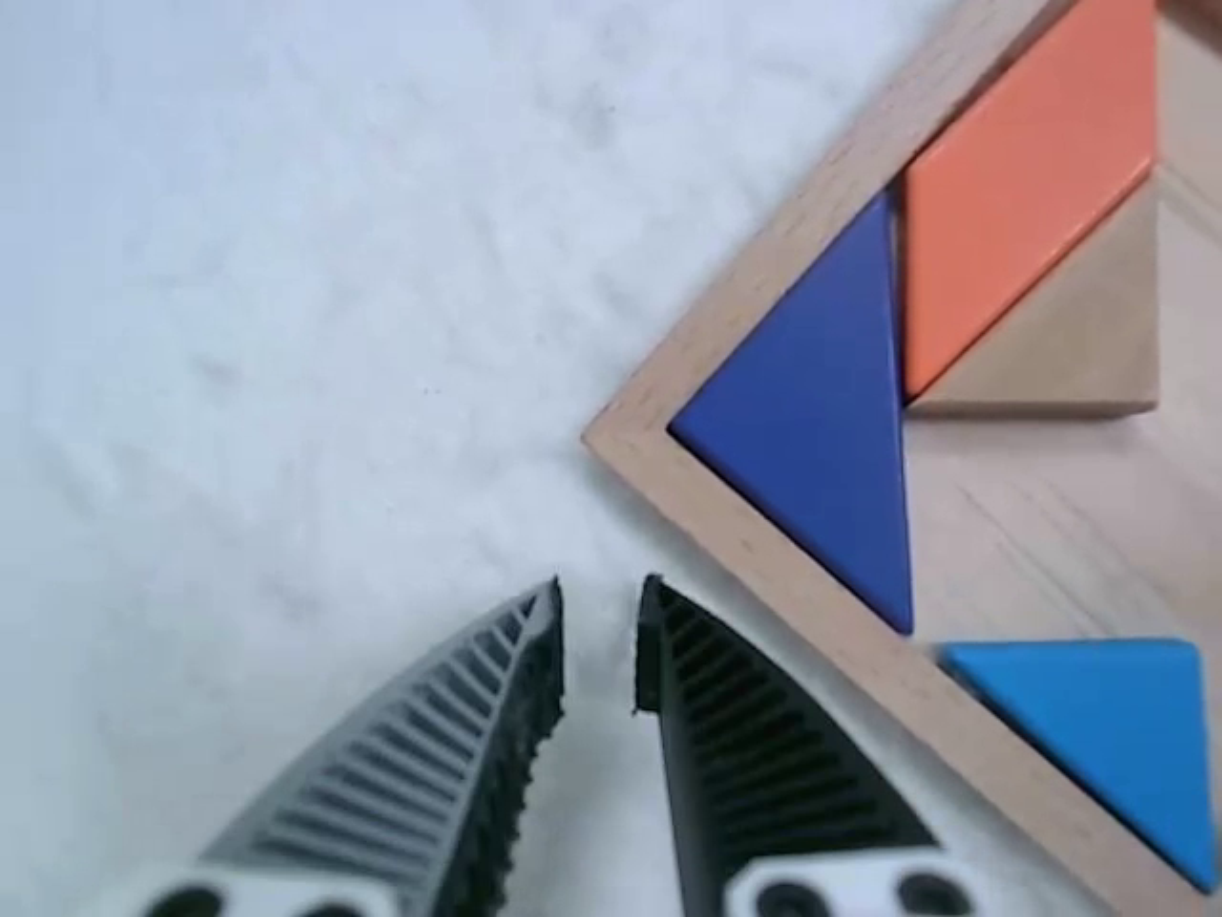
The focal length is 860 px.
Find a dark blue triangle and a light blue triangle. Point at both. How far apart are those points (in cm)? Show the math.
Dark blue triangle: pixel (821, 409), depth ≈ 12.8 cm
Light blue triangle: pixel (1108, 726), depth ≈ 12.1 cm
Offset across the image ≈ 5.9 cm
Depth offset = 12.8 - 12.1 = 0.7 cm
Distance = √(offset across the image² + depth offset²) = √(5.9² + 0.7²) = 5.9 cm
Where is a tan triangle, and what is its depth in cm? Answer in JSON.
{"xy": [1051, 352], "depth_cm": 12.3}
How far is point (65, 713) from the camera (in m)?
0.15
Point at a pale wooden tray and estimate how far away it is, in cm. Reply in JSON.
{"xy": [764, 554], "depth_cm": 12.9}
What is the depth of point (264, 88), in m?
0.15
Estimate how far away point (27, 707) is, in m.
0.15
